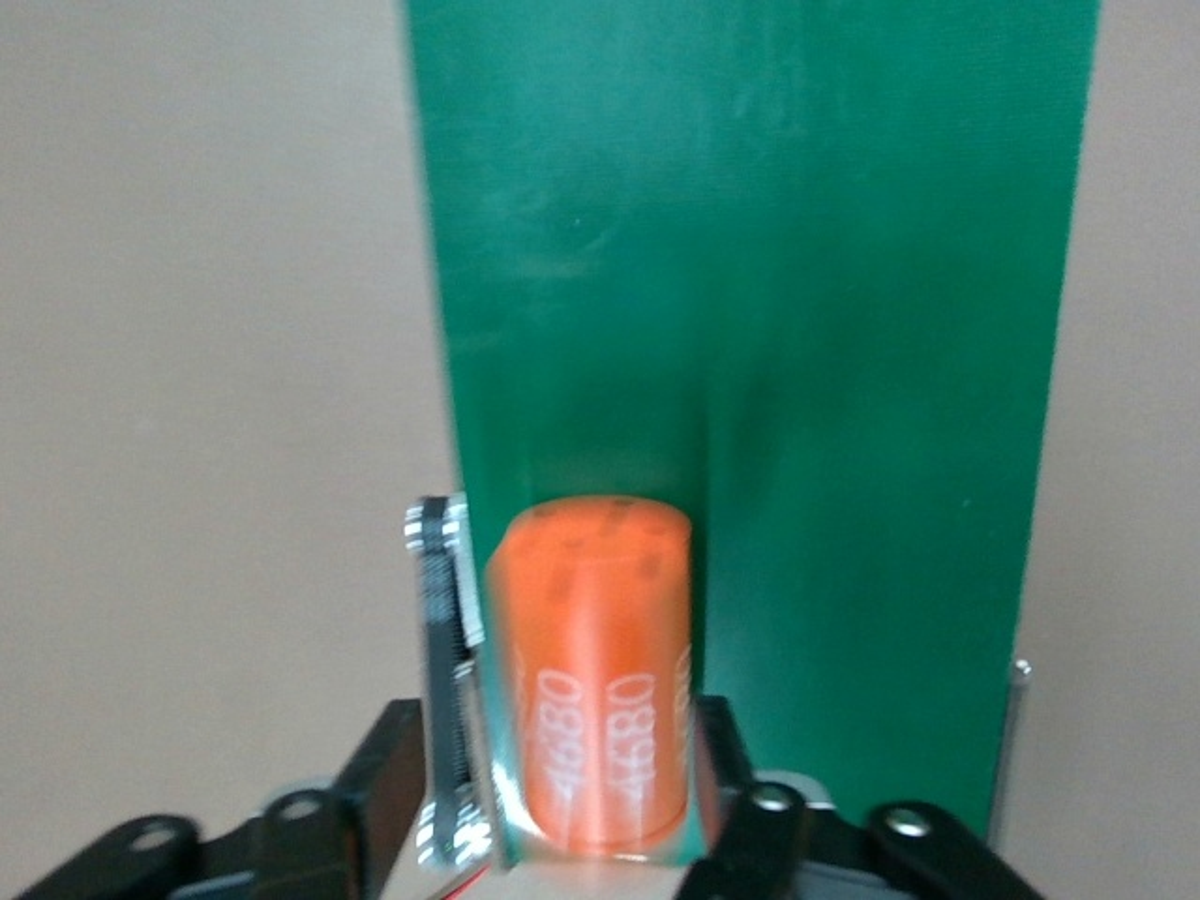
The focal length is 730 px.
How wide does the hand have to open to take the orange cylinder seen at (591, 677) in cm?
3.7
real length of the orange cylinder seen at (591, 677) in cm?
7.4
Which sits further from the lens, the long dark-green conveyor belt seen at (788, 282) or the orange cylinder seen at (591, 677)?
long dark-green conveyor belt
